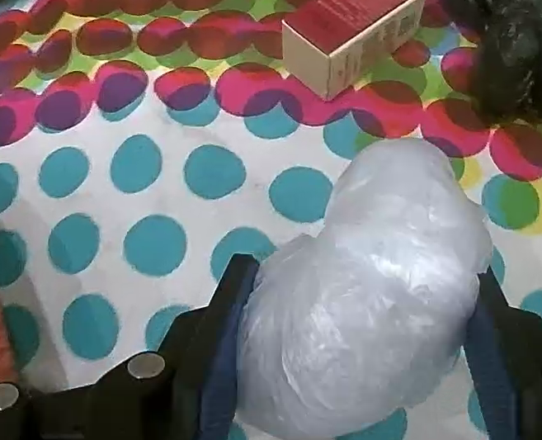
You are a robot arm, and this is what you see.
Q1. What's the spatial distance between the dotted tablecloth at (97, 204) and the pink-and-tan box at (352, 27)?
A1. approx. 12.5 cm

Q2. What's the distance to the spot at (84, 237) from the camera position?
A2. approx. 19.3 cm

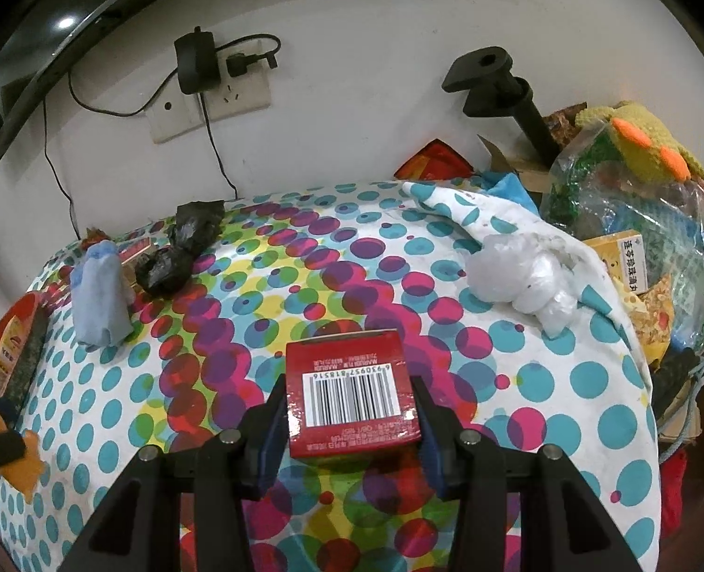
Q3. What's the spatial distance between the red box at (349, 393) and the spot at (444, 228)?
A3. approx. 19.2 cm

Q4. What's the distance to the red box at (349, 393) from the camera position?
A4. approx. 9.0 cm

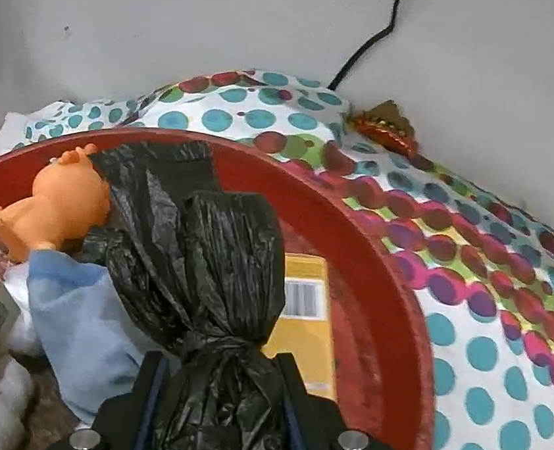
Q5. What's the spatial distance between the spot at (239, 2) and the knotted black plastic bag at (218, 327)?
A5. approx. 38.3 cm

Q6. What's the distance to the spot at (537, 408) from the camera position?
A6. approx. 20.3 cm

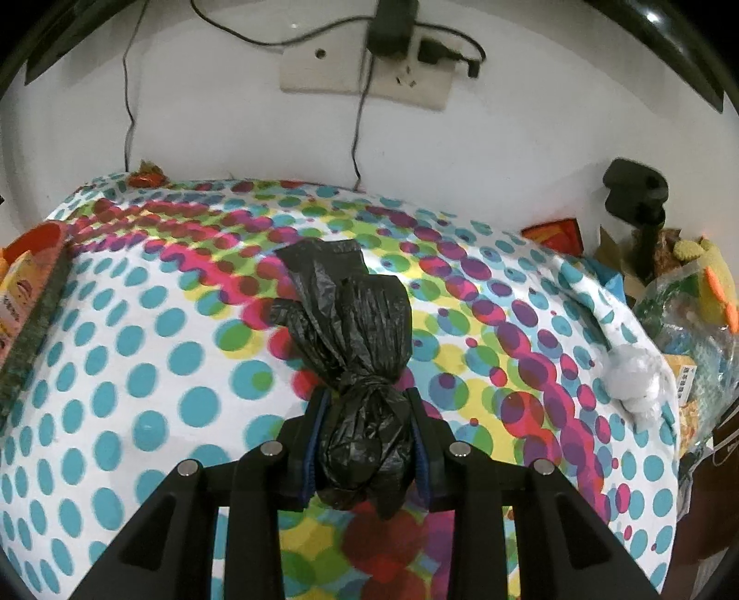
Q7. What's the spatial distance between the knotted black plastic bag at (356, 323) and the dotted cloth at (162, 369)?
A7. approx. 12.2 cm

Q8. What's the distance to the knotted black plastic bag at (356, 323) from the camera position?
A8. approx. 11.3 cm

